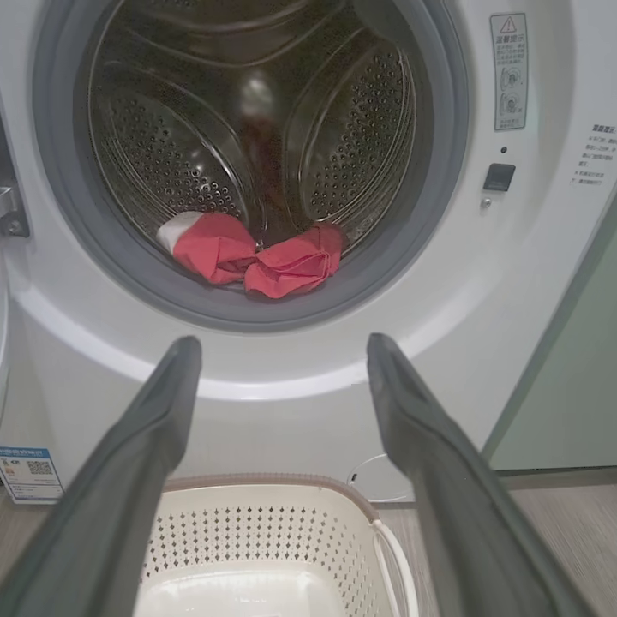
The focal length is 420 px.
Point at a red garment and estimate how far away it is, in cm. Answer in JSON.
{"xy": [294, 264], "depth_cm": 46.6}
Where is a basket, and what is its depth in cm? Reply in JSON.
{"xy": [272, 547], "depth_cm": 54.2}
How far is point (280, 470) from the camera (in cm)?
54.7
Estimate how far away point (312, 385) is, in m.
0.476
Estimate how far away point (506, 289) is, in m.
0.409
